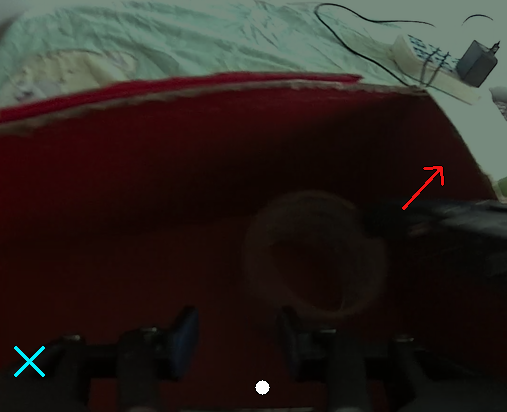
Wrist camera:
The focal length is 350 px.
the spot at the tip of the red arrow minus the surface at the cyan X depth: 4.6 in.
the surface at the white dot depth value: 7.9 in.
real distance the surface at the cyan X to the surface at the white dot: 6.5 in.
